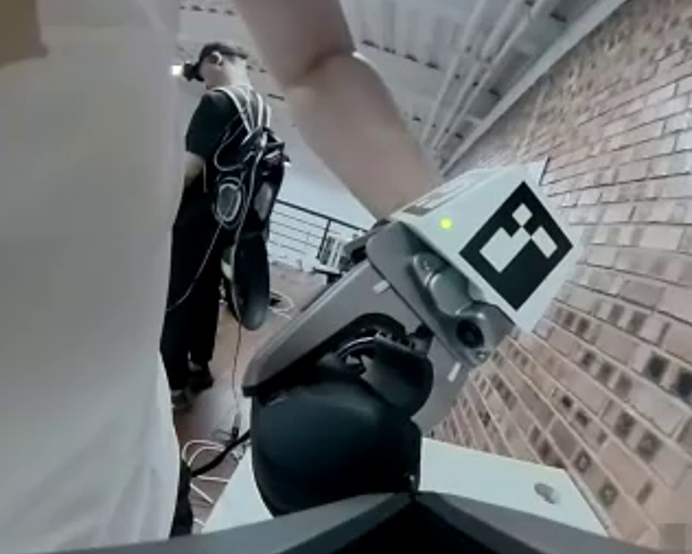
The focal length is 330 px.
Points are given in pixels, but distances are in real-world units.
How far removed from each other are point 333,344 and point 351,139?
205 millimetres

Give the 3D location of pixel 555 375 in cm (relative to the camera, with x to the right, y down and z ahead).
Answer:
(52.3, 24.0, 70.0)

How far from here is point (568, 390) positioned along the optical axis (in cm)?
62.5

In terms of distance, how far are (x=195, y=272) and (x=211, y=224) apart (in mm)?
237

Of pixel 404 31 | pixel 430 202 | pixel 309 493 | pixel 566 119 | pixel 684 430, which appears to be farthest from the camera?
pixel 404 31

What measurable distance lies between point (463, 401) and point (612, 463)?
0.837m

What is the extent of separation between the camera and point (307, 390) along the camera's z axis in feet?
0.491

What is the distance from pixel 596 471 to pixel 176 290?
170.6cm

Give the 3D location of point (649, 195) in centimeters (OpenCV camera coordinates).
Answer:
(66.9, -21.7, 56.2)

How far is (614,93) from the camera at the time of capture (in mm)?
838

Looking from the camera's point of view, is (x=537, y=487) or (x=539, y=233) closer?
(x=539, y=233)

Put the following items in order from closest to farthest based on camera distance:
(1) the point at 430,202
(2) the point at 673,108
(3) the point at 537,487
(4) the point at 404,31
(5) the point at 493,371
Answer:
1. (1) the point at 430,202
2. (3) the point at 537,487
3. (2) the point at 673,108
4. (5) the point at 493,371
5. (4) the point at 404,31

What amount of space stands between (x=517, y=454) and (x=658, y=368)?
461mm

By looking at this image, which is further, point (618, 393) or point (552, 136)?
point (552, 136)

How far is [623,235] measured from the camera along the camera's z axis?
2.035 feet

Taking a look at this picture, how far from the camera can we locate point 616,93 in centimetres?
82.7

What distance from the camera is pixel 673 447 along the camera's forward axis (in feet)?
0.998

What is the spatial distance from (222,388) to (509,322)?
1997 millimetres

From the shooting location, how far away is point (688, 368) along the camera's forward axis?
335 mm

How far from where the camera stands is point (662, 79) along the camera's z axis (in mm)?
595

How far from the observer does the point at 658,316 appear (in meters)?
0.440

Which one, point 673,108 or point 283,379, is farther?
point 673,108

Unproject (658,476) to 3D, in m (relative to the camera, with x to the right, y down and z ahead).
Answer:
(0.471, 0.297, 0.307)
